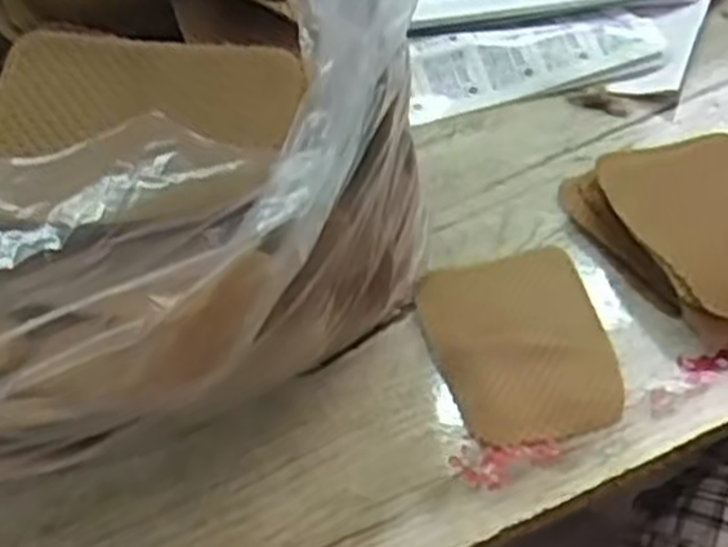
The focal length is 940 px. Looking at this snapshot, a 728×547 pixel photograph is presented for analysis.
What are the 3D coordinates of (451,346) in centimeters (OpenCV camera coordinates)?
(4.7, 3.9, 50.1)

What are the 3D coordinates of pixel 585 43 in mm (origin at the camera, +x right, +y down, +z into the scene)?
(155, -161, 655)

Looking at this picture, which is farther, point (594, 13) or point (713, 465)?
point (594, 13)

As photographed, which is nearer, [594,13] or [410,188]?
[410,188]

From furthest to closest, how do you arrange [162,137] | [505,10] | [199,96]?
[505,10] → [199,96] → [162,137]

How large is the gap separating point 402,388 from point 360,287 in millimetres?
61

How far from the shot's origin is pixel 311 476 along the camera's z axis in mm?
462

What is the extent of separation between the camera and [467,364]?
0.493m

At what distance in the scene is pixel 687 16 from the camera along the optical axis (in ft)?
2.230

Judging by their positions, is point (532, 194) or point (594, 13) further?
point (594, 13)

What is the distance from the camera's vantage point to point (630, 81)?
640 mm

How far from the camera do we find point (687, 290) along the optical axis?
480 mm

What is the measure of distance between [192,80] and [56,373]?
14.3 centimetres

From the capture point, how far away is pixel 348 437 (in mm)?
477

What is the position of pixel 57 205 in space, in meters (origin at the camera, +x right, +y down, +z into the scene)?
(-0.096, -0.021, 0.297)

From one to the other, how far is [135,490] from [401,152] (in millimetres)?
219

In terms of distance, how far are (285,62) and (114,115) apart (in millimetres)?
74

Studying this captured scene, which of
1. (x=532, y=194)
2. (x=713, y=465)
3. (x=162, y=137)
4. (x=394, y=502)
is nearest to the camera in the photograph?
(x=162, y=137)

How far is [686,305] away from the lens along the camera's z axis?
48.4 cm

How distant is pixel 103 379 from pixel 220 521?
157mm

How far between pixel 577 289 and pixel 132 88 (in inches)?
10.46

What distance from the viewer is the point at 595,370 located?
0.486m

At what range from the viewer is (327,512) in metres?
0.446
